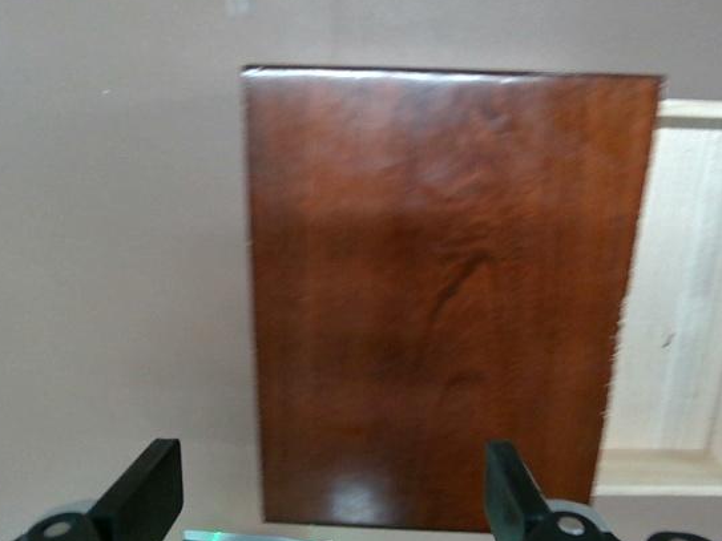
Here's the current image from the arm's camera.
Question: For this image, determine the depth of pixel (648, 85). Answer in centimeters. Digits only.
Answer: 30.5

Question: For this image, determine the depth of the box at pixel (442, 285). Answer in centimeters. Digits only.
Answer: 34.7

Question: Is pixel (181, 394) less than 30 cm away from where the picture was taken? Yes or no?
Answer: no

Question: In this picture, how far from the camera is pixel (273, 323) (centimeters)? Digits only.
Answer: 36.3

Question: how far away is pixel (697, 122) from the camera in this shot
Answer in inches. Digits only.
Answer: 15.3

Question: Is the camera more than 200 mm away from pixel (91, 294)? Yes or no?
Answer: yes

